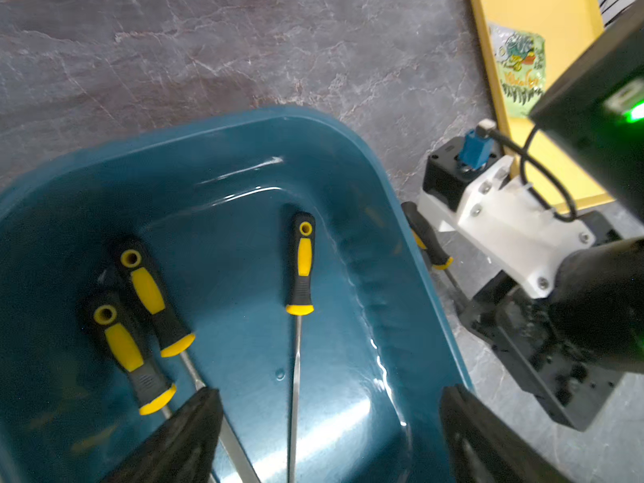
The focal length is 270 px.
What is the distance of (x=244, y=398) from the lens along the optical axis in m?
0.160

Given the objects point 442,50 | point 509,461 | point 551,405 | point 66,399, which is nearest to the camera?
point 509,461

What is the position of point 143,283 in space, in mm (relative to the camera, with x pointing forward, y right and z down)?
(137, -89, 20)

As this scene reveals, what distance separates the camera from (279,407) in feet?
0.545

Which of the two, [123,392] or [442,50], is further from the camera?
[442,50]

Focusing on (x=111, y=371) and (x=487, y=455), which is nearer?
(x=487, y=455)

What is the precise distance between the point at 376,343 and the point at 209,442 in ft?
0.423

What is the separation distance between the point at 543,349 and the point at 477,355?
0.115 m

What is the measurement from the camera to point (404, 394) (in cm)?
18.7

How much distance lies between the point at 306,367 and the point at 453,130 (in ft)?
0.790

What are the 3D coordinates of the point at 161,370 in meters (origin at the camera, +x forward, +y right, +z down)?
(0.140, -0.082, 0.062)

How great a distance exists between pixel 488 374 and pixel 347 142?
236 millimetres

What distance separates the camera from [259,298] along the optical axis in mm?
169

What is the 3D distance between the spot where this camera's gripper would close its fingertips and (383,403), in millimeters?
120

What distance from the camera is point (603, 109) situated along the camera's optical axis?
66 mm

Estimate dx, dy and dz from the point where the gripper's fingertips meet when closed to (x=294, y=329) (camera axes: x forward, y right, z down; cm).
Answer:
(8.0, -2.0, 0.2)

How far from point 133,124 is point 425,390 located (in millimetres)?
229

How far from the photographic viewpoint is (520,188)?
152 millimetres

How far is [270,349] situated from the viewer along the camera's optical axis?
0.552 feet

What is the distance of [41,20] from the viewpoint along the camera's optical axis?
0.149 m

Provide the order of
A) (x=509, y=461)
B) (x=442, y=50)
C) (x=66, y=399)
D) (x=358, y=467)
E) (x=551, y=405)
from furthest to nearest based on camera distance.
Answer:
(x=442, y=50) > (x=358, y=467) > (x=551, y=405) > (x=66, y=399) > (x=509, y=461)

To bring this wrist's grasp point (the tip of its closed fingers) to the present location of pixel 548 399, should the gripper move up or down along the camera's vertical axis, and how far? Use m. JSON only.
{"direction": "down", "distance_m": 0.022}

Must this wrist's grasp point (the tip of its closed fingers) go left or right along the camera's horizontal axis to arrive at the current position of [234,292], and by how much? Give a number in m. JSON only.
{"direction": "left", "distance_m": 0.056}

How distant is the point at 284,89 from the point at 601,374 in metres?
0.246

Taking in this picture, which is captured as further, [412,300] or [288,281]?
[288,281]

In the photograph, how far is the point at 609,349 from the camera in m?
0.112

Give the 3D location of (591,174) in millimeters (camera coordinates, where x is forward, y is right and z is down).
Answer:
(75, 78, -18)
